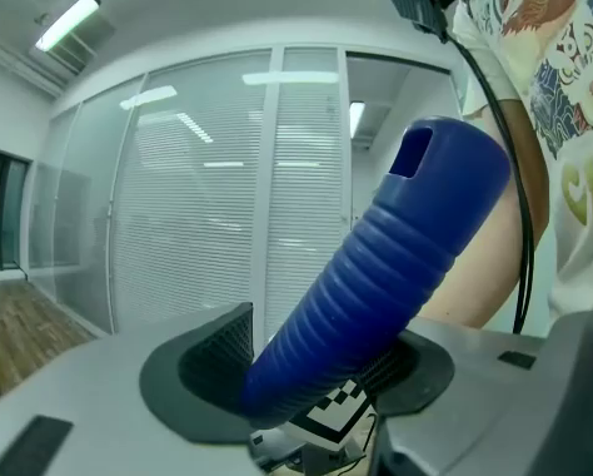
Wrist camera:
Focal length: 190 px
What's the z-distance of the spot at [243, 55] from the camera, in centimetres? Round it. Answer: 99 cm
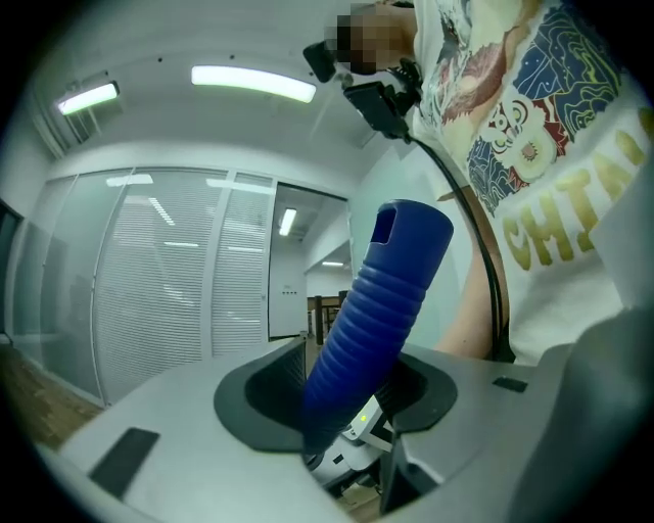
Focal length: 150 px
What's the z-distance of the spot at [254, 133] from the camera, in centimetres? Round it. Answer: 147 cm
